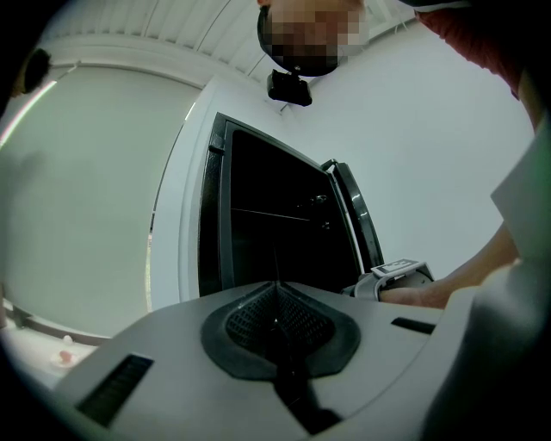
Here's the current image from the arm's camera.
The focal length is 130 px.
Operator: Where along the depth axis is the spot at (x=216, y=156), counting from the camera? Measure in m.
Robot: 0.159 m.
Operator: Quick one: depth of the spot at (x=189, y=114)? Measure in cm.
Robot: 52.7 cm.
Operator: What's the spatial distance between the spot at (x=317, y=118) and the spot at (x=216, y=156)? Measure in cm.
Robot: 144.6 cm.
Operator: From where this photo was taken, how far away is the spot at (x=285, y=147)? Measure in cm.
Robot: 28.8 cm.
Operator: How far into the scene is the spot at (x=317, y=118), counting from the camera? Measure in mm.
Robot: 1102 mm.
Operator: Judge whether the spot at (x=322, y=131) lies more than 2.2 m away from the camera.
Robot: No.
